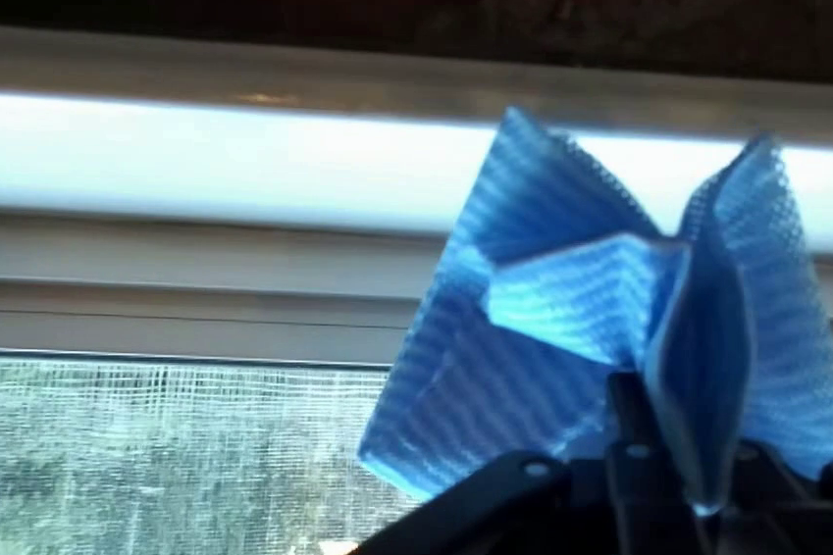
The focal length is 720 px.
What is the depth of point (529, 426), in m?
0.16
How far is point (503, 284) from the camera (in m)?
0.15
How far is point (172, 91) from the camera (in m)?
0.18
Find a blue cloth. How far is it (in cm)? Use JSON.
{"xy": [575, 296], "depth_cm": 15.2}
